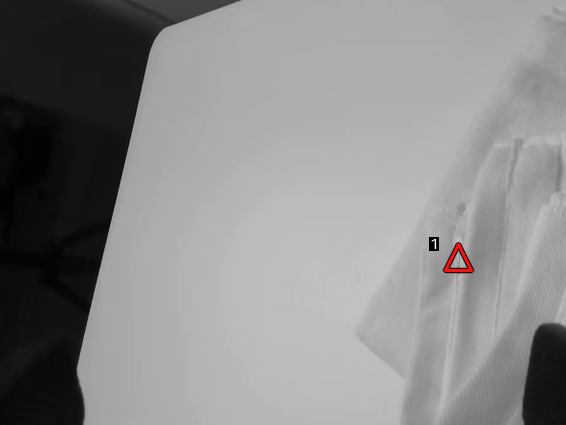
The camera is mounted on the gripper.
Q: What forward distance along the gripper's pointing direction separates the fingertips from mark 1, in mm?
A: around 158 mm
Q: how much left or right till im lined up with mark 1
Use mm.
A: right by 89 mm
